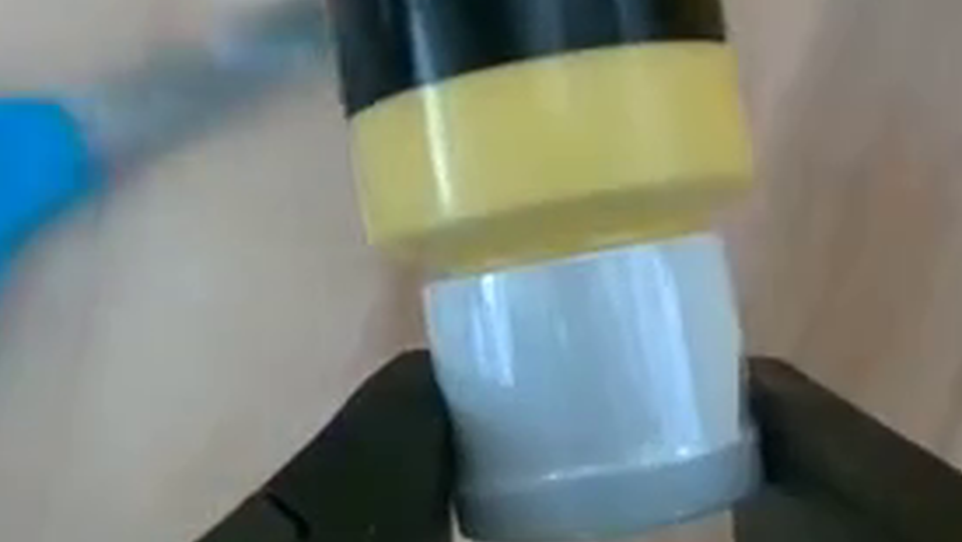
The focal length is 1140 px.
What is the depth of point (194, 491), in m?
0.173
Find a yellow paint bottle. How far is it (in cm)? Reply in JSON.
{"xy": [536, 64], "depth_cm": 8.4}
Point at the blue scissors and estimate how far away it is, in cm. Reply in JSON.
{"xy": [8, 155], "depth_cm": 17.6}
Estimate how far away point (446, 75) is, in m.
0.085
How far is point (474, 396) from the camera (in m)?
0.089
